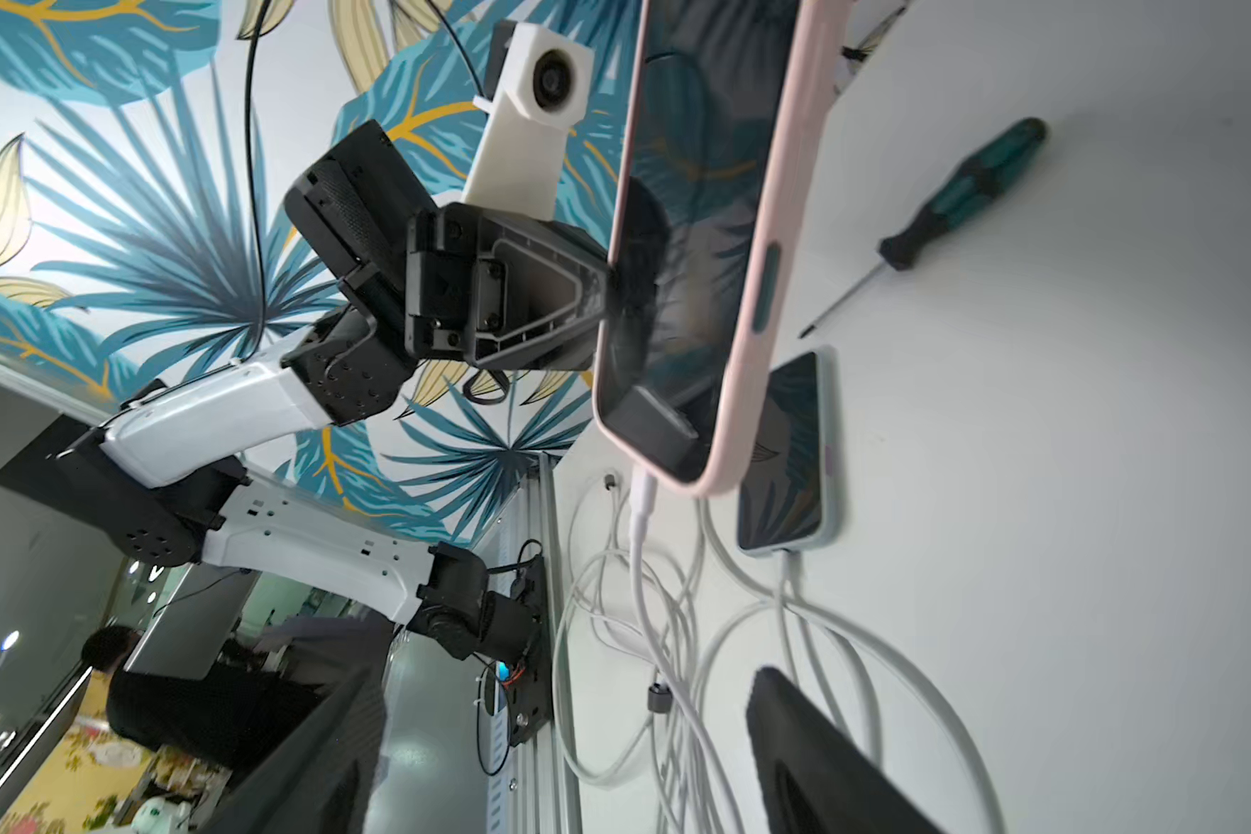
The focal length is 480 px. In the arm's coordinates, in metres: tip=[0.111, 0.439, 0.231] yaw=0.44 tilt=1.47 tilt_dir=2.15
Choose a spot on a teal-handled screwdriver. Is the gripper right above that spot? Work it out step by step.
Teal-handled screwdriver: pixel (988, 172)
Where the gripper would land: below the picture
Error right in the picture ≈ 0.189 m
Error up in the picture ≈ 0.282 m
Picture right, in the arm's axes = (cos(yaw), sin(yaw)) = (cos(0.44), sin(0.44)) = (0.905, 0.426)
Picture up, in the arm's axes = (-sin(yaw), cos(yaw)) = (-0.426, 0.905)
Move = error right × picture right + error up × picture up = 0.189 × (0.905, 0.426) + 0.282 × (-0.426, 0.905) = (0.051, 0.336) m
Goal = tip + move = (0.111, 0.439) + (0.051, 0.336) = (0.162, 0.775) m
Distance to move = √(0.051² + 0.336²) = 0.340 m
Lined up (within 0.02 m)? 0.340 ≥ 0.02, so no
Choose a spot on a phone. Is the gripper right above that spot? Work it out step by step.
Phone: pixel (789, 516)
Where the gripper would land: below the picture
Error right in the picture ≈ -0.023 m
Error up in the picture ≈ 0.182 m
Picture right, in the arm's axes = (cos(yaw), sin(yaw)) = (cos(0.44), sin(0.44)) = (0.905, 0.426)
Picture up, in the arm's axes = (-sin(yaw), cos(yaw)) = (-0.426, 0.905)
Move = error right × picture right + error up × picture up = -0.023 × (0.905, 0.426) + 0.182 × (-0.426, 0.905) = (-0.098, 0.155) m
Goal = tip + move = (0.111, 0.439) + (-0.098, 0.155) = (0.013, 0.594) m
Distance to move = √((-0.098)² + 0.155²) = 0.183 m
Lined up (within 0.02 m)? 0.183 ≥ 0.02, so no
